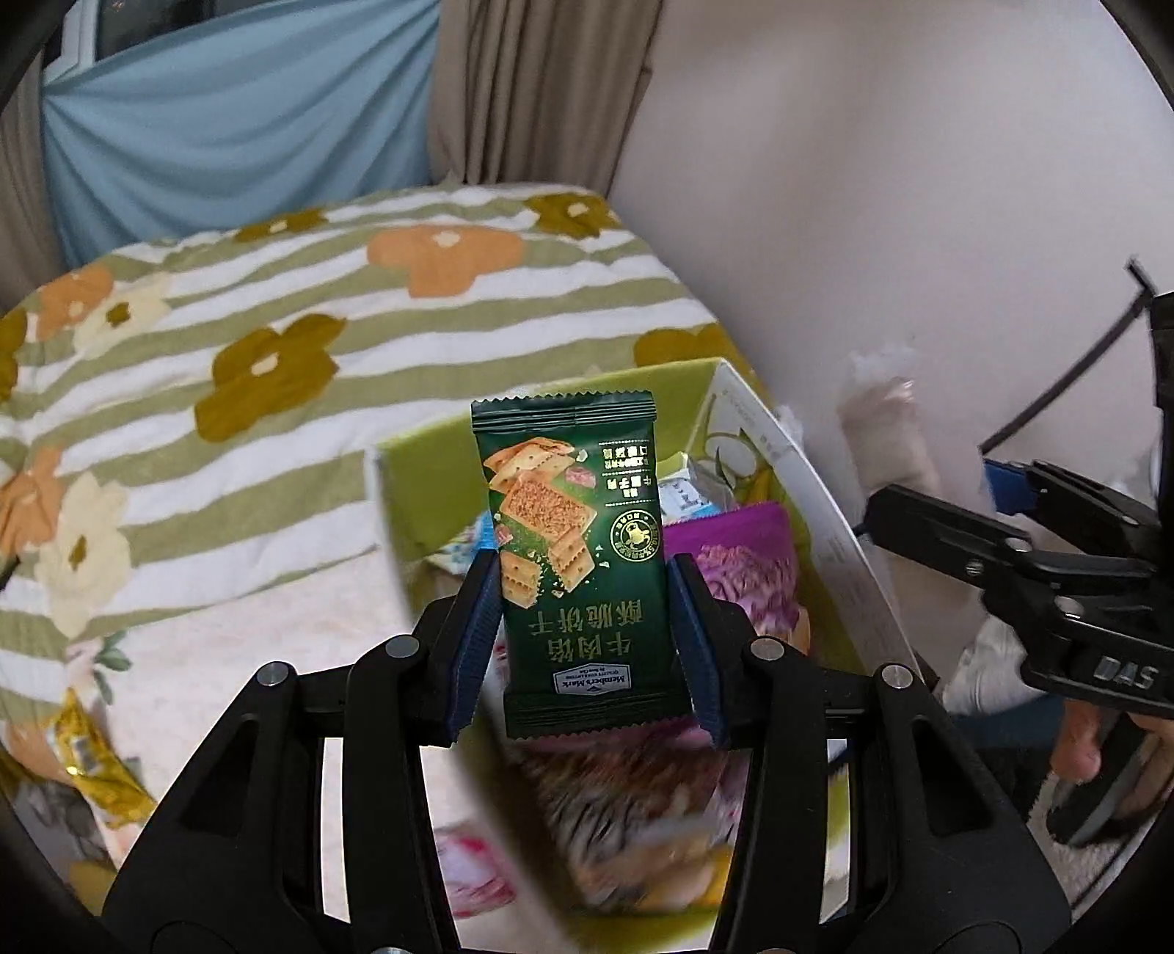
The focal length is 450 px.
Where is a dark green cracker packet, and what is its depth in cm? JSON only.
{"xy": [569, 461], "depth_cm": 10.8}
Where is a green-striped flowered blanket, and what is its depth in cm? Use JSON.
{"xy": [226, 405], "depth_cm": 51.6}
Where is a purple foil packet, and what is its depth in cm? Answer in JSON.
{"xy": [743, 551], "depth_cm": 22.9}
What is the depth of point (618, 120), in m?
1.035
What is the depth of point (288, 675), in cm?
5.9
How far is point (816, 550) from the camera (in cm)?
27.2
